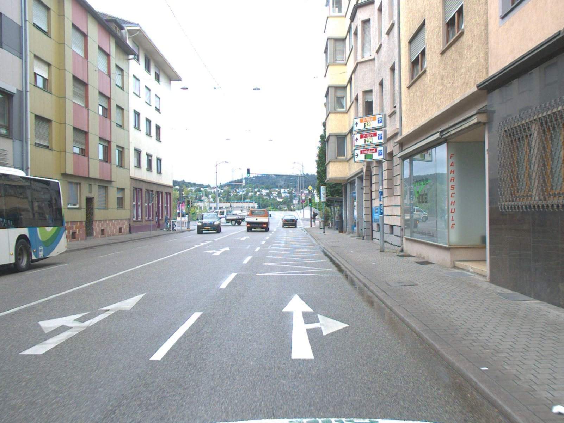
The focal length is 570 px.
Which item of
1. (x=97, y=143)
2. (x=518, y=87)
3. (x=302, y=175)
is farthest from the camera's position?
(x=302, y=175)

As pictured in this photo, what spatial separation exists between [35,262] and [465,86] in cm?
1345

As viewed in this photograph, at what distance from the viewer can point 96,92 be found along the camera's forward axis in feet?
123

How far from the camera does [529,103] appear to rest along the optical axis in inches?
372

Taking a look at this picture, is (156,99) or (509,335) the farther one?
(156,99)

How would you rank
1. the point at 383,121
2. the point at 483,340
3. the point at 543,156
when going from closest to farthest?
the point at 483,340
the point at 543,156
the point at 383,121

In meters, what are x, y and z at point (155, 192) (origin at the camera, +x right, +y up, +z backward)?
(-12.10, 1.69, -55.05)

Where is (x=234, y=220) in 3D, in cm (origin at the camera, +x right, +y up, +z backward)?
(-610, -112, -7354)

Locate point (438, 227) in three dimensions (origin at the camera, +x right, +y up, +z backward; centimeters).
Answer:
(428, -41, -1538)

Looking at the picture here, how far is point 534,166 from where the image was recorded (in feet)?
30.3

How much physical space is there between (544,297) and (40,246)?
14809mm

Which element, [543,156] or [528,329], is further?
[543,156]

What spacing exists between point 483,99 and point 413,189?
943cm

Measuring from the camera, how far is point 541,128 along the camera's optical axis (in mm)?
8998

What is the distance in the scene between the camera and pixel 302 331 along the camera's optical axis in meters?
7.95

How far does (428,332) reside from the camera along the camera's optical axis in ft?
24.3

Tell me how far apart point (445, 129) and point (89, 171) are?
2700cm

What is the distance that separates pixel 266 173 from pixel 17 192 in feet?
146

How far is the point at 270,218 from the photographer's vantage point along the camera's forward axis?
171 feet

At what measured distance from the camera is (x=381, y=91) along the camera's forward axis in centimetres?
2529

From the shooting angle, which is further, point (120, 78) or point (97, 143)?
point (120, 78)

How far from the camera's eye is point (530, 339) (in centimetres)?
679

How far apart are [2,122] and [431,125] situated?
71.4 feet
